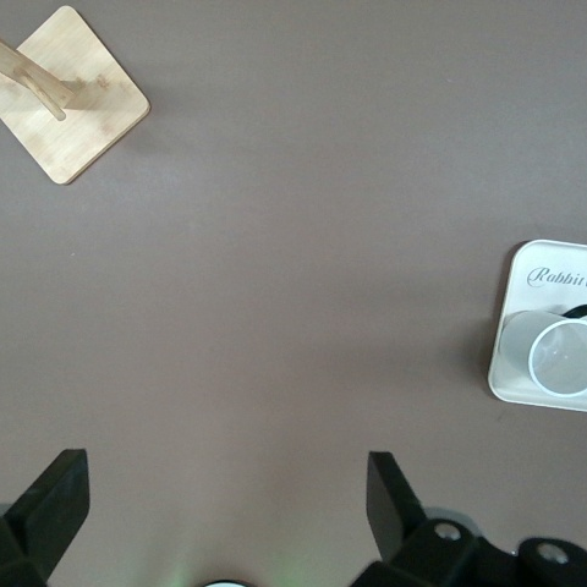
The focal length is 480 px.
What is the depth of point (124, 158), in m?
0.615
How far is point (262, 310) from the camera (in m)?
0.640
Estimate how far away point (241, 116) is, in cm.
60.3
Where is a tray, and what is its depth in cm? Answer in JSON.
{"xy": [555, 275], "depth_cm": 62.1}
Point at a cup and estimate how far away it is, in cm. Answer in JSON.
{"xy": [561, 351], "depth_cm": 63.0}
